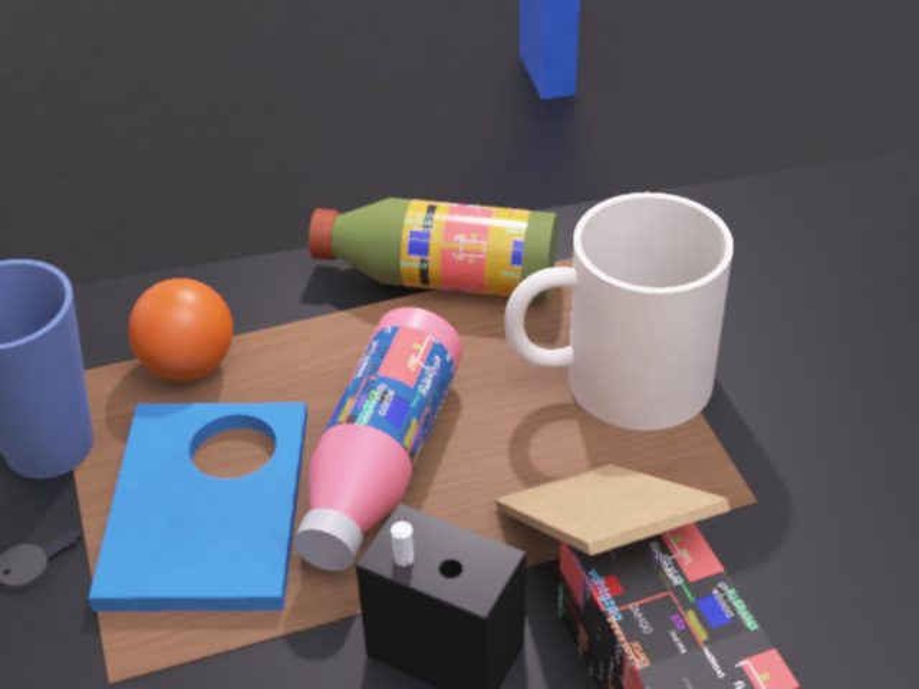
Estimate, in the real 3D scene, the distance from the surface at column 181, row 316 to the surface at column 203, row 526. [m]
0.120 m

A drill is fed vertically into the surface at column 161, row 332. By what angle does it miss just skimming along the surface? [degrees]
39 degrees

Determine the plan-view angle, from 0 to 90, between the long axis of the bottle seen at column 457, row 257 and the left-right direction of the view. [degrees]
10 degrees

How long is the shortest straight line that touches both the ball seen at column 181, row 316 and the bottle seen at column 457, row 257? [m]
0.069 m

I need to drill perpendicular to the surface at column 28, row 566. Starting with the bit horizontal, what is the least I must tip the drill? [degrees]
90 degrees

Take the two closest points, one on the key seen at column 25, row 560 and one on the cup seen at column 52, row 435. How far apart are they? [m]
0.042 m

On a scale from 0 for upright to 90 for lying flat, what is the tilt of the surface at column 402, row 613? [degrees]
0 degrees

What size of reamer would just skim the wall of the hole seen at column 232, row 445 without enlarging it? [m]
0.046 m

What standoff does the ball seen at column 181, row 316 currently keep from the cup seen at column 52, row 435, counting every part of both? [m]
0.035 m

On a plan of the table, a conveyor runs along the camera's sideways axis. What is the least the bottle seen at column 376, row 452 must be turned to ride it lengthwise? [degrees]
74 degrees

